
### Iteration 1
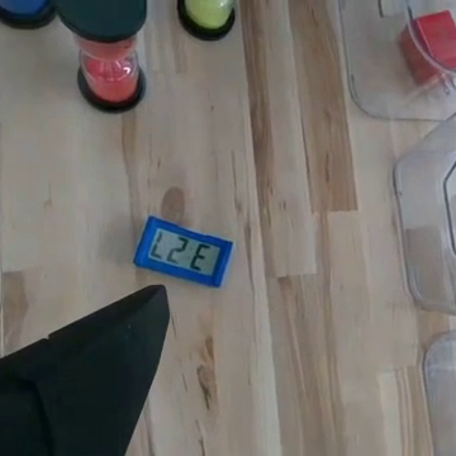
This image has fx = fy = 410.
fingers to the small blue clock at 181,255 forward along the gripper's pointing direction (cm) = 17

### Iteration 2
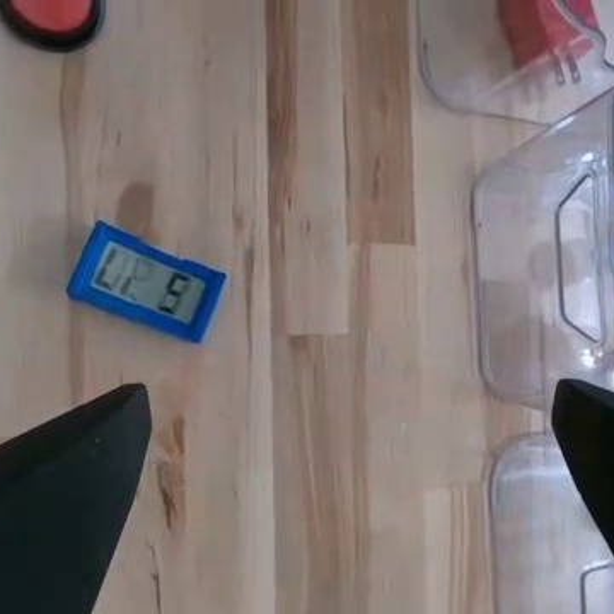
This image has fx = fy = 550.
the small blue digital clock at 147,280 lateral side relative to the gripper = left
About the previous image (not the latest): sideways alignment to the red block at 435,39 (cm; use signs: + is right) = 12
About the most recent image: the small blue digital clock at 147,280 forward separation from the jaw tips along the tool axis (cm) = 14
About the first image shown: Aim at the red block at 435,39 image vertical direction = up
